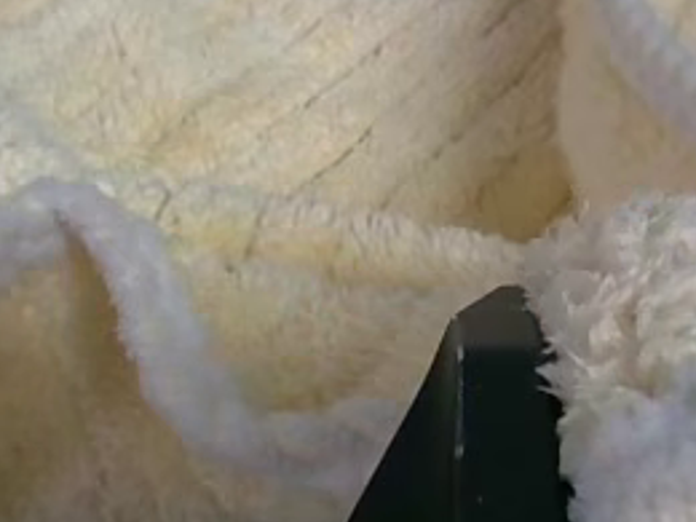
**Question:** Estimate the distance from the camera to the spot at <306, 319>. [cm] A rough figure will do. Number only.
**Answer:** 13

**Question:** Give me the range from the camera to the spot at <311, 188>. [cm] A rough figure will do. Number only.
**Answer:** 16

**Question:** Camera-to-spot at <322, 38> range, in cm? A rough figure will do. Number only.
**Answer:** 18

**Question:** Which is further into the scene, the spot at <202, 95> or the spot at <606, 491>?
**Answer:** spot at <202, 95>

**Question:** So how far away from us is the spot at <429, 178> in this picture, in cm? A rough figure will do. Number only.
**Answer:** 17

